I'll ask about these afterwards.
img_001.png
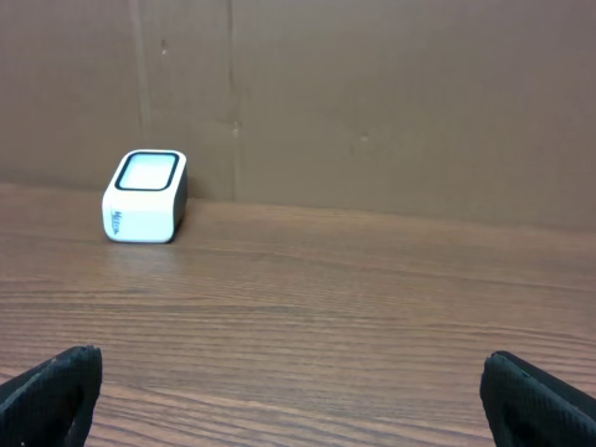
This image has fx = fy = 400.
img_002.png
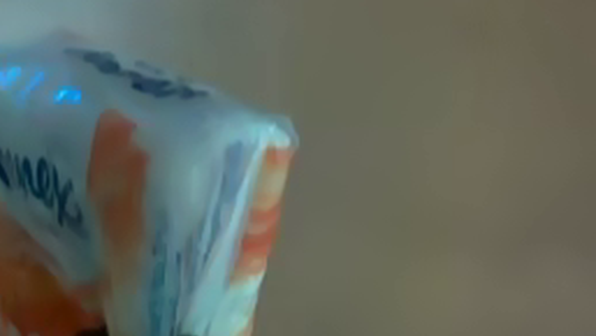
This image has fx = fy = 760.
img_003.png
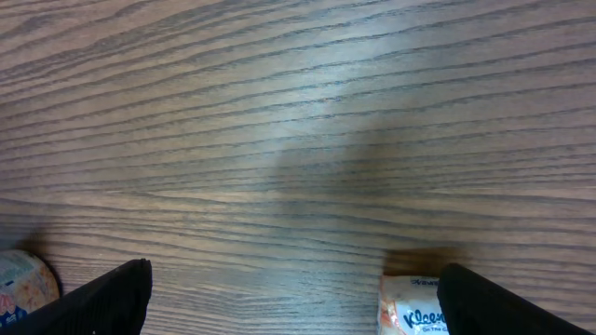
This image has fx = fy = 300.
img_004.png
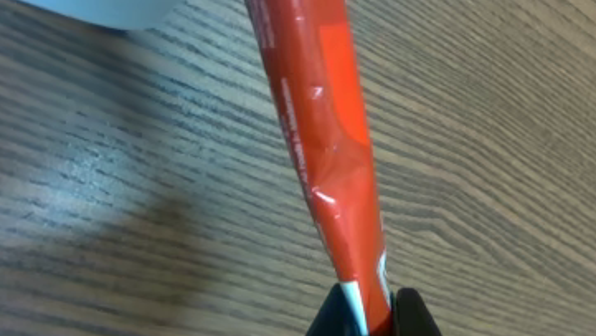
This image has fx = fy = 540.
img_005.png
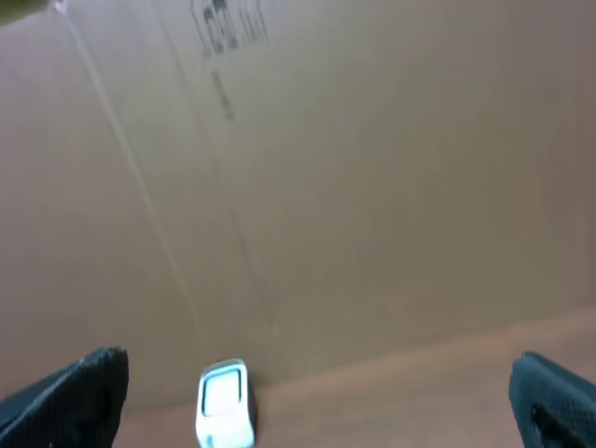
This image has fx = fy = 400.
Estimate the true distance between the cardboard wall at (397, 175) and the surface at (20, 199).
About 0.685 m.

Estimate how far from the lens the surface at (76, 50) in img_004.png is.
I'd say 0.146 m.

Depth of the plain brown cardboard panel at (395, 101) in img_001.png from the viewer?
The plain brown cardboard panel at (395, 101) in img_001.png sits about 0.557 m away.

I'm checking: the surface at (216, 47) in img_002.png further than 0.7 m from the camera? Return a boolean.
false

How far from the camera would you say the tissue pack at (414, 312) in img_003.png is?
That's 0.151 m.

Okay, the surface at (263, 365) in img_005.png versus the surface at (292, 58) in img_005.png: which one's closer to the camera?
The surface at (292, 58) in img_005.png is in front.

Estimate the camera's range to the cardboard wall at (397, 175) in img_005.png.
That's 0.691 m.

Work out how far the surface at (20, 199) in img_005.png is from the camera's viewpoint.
It's roughly 0.759 m from the lens.

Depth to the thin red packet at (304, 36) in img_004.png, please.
0.065 m, roughly.

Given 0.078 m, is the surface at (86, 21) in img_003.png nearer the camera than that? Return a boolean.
false

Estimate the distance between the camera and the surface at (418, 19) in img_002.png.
Close to 0.423 m.

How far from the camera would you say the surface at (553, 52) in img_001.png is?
0.508 m from the camera.

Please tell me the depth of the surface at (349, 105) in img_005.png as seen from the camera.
I'd say 0.662 m.

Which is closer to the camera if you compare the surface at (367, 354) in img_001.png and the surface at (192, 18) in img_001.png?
That would be the surface at (367, 354) in img_001.png.

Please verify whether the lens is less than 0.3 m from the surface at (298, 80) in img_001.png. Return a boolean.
false

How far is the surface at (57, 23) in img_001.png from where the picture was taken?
That's 0.570 m.

